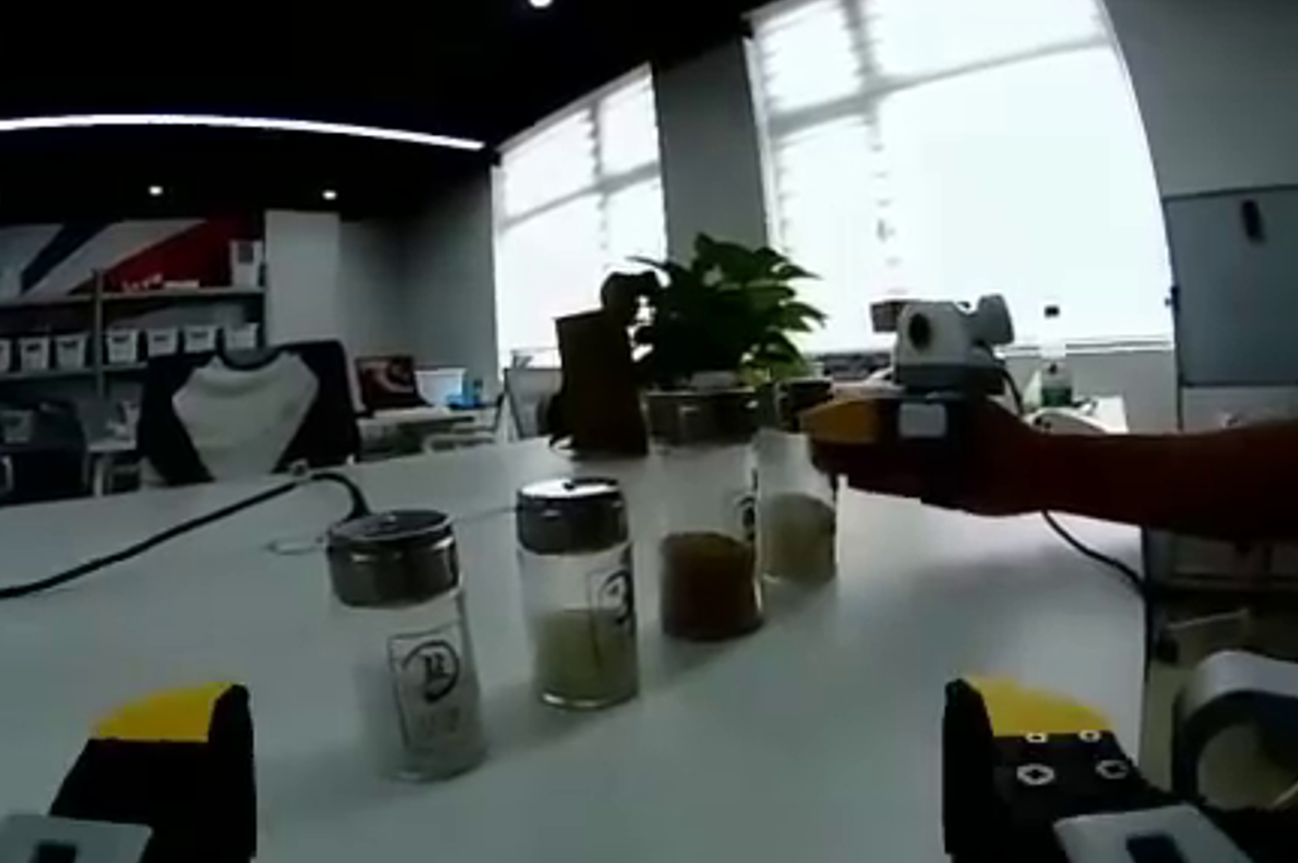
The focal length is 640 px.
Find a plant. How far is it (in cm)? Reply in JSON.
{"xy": [719, 312], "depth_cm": 101.0}
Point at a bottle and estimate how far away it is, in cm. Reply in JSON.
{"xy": [390, 559], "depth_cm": 17.9}
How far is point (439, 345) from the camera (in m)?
5.06
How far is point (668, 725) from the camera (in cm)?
21.6
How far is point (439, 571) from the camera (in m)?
0.19
